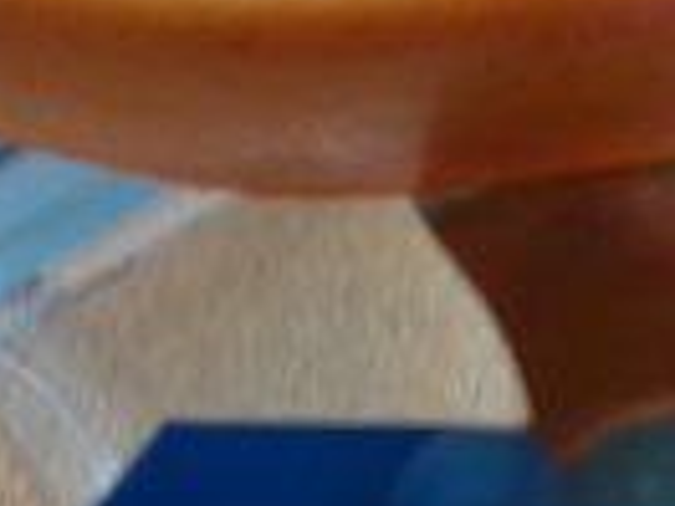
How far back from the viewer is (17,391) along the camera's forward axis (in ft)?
1.314

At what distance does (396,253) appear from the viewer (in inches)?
15.61

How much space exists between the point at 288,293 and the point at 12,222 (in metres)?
0.083

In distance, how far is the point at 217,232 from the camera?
1.330 feet

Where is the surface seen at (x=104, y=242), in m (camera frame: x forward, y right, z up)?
(0.340, -0.048, 0.002)

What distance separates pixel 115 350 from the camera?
40.0 centimetres

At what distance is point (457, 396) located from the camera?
0.383m

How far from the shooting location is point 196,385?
15.50 inches

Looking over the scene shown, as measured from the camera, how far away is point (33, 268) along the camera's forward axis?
33.8 centimetres

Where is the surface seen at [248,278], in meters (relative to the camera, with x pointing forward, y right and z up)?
(0.400, -0.022, -0.006)

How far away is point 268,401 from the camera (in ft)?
1.279

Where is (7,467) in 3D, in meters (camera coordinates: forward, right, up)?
(0.394, -0.079, -0.052)

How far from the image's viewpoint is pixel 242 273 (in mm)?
401
